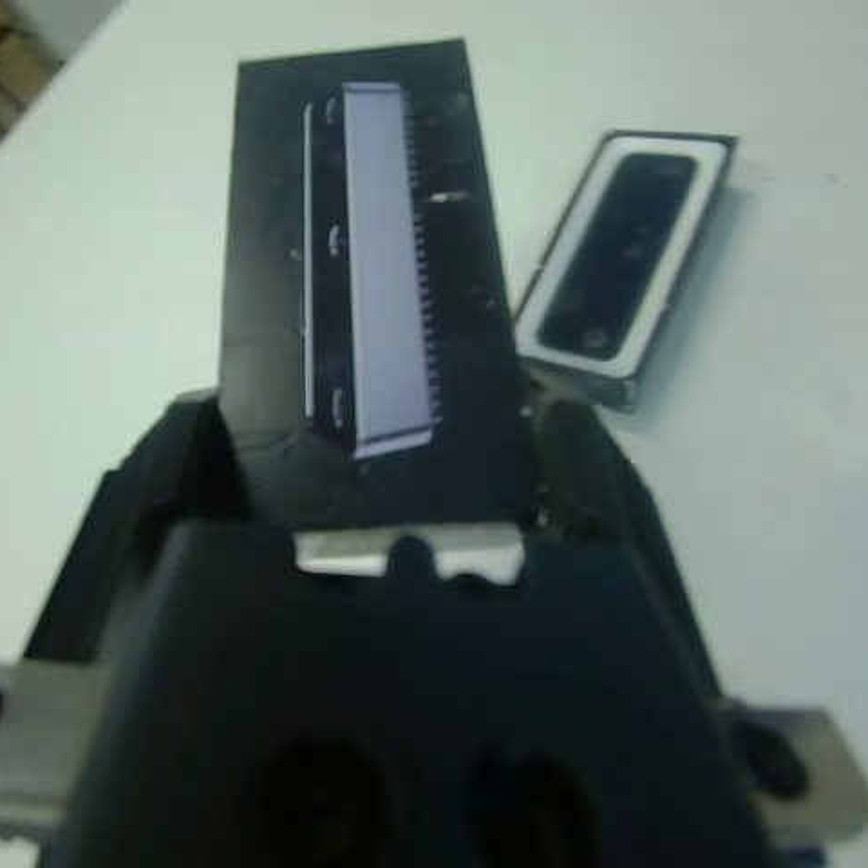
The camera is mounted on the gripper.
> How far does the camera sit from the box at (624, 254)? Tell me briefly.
The camera sees the box at (624, 254) at a depth of 18.9 centimetres.
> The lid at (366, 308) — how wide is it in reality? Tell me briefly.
Side to side, the width of the lid at (366, 308) is about 5.4 centimetres.
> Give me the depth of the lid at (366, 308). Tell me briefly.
Relative to the camera, the lid at (366, 308) sits at a depth of 10.3 centimetres.
